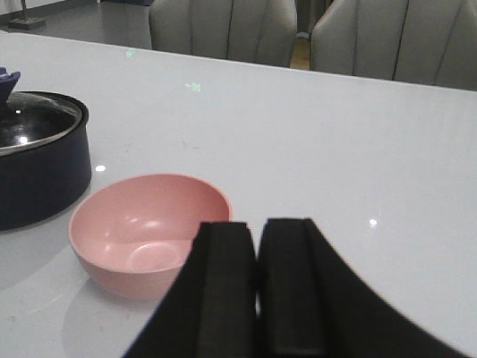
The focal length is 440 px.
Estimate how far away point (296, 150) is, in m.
0.61
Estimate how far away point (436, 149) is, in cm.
62.6
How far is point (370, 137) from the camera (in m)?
0.65
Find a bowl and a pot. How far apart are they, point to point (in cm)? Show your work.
Bowl: at (132, 232), depth ≈ 40.8 cm
Pot: at (27, 169), depth ≈ 41.2 cm
Difference in the image plane ≈ 11.4 cm
Depth difference = 41.2 − 40.8 = 0.4 cm
Total distance = √(difference in the image plane² + depth difference²) = √(11.4² + 0.4²) = 11.4 cm
